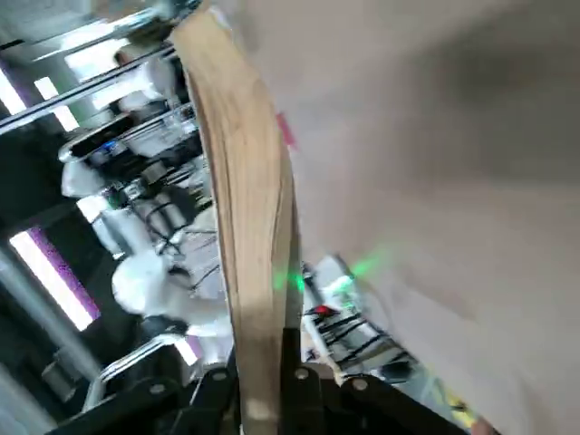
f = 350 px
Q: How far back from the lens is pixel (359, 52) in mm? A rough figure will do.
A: Around 533 millimeters
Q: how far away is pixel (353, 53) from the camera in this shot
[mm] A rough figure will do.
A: Around 546 millimeters
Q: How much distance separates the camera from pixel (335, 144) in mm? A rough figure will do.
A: Around 767 millimeters
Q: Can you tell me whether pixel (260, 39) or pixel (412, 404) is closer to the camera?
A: Pixel (412, 404)
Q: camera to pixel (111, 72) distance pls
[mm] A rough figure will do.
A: Around 1387 millimeters
